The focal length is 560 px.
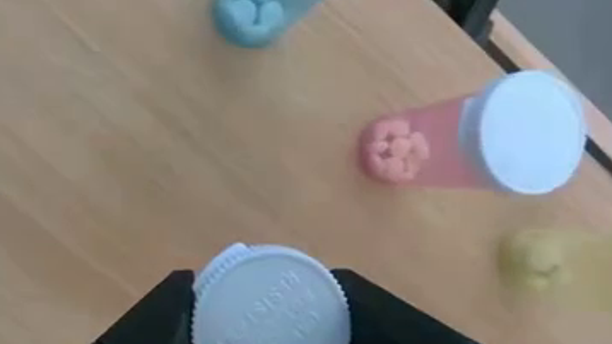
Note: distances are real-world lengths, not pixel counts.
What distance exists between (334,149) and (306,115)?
14mm

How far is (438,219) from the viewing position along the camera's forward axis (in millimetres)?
188

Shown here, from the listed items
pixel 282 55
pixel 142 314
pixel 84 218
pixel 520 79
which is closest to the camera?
pixel 142 314

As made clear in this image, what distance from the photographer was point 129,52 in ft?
0.510

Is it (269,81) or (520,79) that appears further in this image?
(269,81)

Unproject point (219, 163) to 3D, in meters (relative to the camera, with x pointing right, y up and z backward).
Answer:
(-0.026, 0.003, -0.164)

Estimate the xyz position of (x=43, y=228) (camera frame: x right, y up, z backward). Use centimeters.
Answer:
(-7.4, -1.6, -14.6)

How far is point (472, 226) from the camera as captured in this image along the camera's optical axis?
0.630ft

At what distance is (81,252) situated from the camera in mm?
150

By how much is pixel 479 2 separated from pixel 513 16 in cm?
116.9

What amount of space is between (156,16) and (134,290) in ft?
0.261

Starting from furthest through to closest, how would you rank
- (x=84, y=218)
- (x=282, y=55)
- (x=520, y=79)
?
(x=282, y=55) → (x=84, y=218) → (x=520, y=79)

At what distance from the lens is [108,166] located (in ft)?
0.501

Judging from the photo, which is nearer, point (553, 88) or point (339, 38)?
point (553, 88)

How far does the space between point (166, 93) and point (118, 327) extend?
9.6 centimetres

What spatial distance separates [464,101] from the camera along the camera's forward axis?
12.7cm

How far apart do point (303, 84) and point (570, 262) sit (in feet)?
0.316

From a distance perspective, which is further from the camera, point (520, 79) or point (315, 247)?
point (315, 247)

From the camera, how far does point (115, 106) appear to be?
15.4 cm

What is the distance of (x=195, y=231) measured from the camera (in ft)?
0.527

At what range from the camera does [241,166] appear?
6.53 inches

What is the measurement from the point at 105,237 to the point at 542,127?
11.3 centimetres

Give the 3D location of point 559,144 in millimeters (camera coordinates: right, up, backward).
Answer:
(53, 5, -126)
